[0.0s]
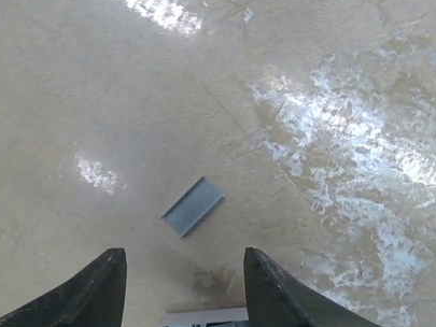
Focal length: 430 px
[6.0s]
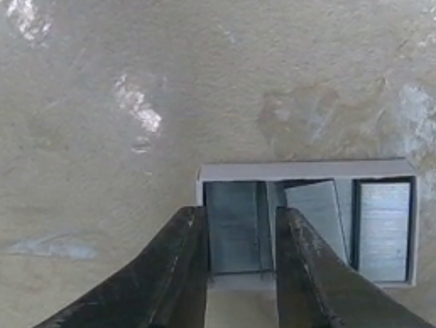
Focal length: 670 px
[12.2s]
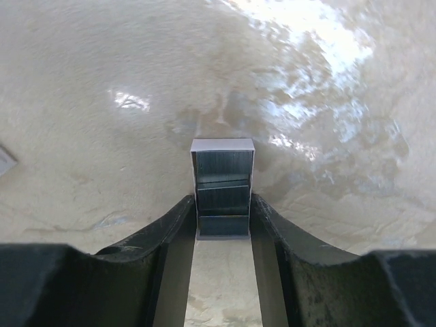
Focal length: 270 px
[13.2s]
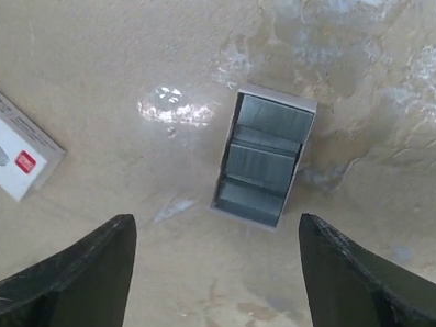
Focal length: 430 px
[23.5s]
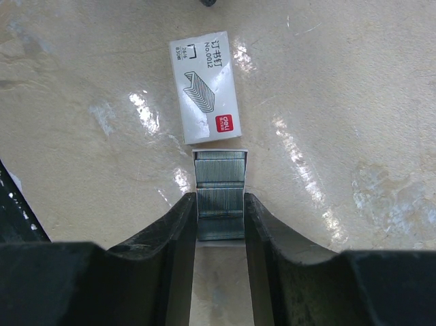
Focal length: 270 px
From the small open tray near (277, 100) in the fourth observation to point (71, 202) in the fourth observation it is 12 cm.
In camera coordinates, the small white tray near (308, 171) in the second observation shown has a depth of 16 cm.
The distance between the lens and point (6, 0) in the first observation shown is 18 cm.
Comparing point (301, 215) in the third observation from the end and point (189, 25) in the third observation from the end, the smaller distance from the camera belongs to point (189, 25) in the third observation from the end.
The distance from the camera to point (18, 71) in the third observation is 12 cm.
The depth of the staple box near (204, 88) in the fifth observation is 14 cm.
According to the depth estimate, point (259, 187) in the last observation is 16 cm from the camera.
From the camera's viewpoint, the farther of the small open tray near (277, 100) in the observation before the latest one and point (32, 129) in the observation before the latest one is point (32, 129) in the observation before the latest one.
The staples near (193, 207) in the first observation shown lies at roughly 19 cm from the camera.
